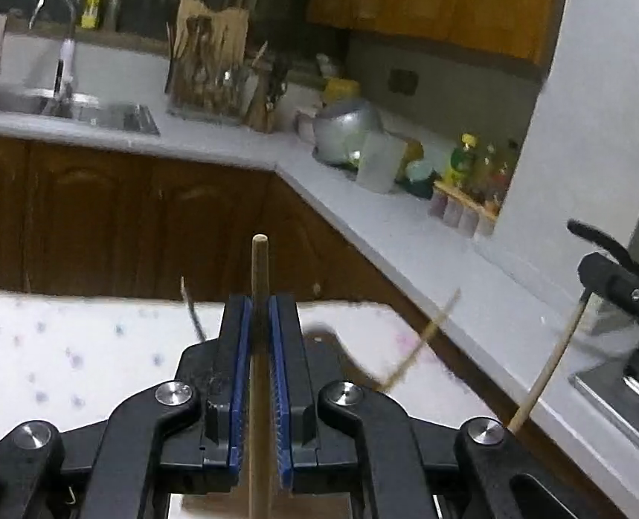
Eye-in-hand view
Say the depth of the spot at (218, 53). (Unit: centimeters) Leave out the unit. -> 146.2
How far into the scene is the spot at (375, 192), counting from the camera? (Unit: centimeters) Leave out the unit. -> 131.9
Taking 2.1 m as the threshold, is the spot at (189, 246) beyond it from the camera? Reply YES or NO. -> NO
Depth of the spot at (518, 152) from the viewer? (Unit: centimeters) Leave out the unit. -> 120.4
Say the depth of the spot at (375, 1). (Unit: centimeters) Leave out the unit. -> 135.8
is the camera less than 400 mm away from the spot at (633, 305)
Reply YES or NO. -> YES
